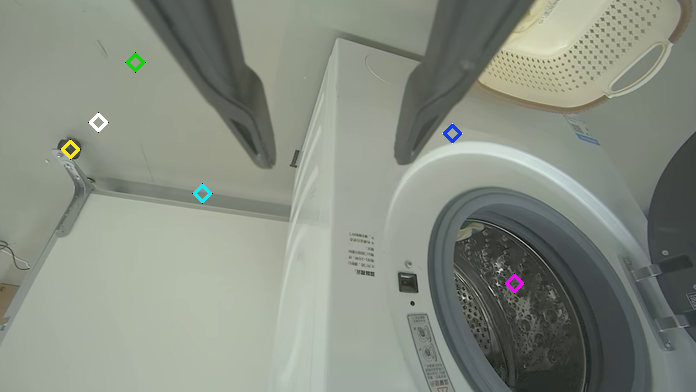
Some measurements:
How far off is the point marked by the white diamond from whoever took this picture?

752mm

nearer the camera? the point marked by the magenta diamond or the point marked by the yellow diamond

the point marked by the magenta diamond

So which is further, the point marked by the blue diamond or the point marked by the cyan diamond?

the point marked by the cyan diamond

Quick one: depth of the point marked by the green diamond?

611mm

